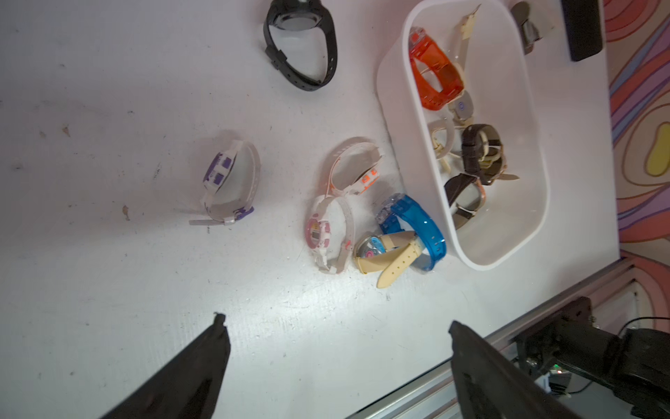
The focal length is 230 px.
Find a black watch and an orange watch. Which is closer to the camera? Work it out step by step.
Black watch: pixel (291, 15), depth ≈ 19.6 cm
Orange watch: pixel (426, 53), depth ≈ 24.5 cm
Compare the depths: 19.6 < 24.5
Closer to the camera: black watch
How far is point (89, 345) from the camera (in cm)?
17.0
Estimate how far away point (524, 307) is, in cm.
36.6
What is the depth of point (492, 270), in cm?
33.6
